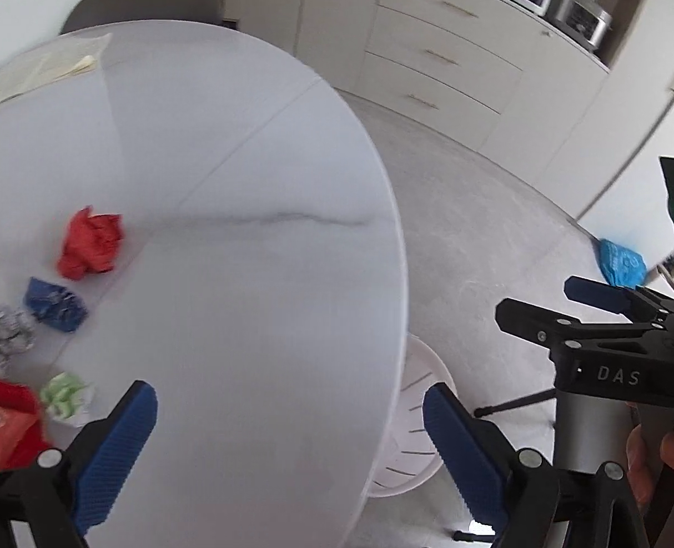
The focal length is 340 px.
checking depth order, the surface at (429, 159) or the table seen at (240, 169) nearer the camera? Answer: The closer one is the table seen at (240, 169).
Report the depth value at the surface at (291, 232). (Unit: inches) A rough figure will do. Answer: Estimated at 11in.
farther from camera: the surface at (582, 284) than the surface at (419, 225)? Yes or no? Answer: no
